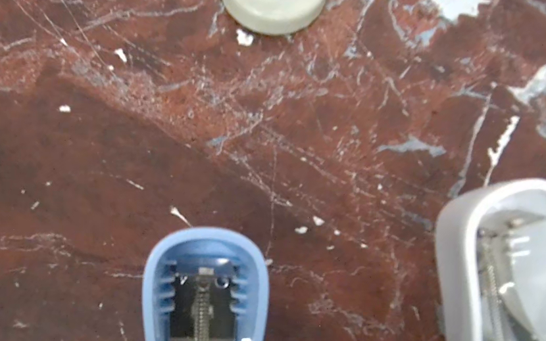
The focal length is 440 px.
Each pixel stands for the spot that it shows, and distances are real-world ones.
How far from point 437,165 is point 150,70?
0.327ft

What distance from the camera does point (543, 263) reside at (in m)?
0.120

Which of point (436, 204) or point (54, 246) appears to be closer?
point (54, 246)

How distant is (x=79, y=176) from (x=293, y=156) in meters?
0.069

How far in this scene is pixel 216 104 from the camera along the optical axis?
6.03 inches

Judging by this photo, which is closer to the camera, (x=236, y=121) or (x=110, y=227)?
(x=110, y=227)

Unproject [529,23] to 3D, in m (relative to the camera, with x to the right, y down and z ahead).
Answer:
(0.088, -0.045, 0.188)

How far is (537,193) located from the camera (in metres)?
0.114

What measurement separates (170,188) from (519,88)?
0.410ft

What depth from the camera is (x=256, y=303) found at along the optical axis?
0.095 meters

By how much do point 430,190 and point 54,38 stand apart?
13.4 cm

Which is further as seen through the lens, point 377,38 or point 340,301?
point 377,38

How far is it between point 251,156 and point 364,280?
5.1 cm

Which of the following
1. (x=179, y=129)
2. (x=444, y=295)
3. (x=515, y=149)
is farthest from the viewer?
(x=515, y=149)

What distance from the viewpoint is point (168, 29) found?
16.0 centimetres

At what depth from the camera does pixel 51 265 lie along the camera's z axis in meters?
0.123

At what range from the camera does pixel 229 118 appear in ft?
0.500

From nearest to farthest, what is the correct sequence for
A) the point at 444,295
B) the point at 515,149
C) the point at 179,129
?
the point at 444,295 < the point at 179,129 < the point at 515,149

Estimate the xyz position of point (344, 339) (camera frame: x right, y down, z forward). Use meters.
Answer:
(0.021, 0.048, 0.134)

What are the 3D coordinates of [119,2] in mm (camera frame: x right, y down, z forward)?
(-54, -53, 160)

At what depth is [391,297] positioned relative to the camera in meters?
0.141

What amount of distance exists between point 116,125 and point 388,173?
9.0cm

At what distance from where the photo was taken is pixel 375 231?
0.487 feet
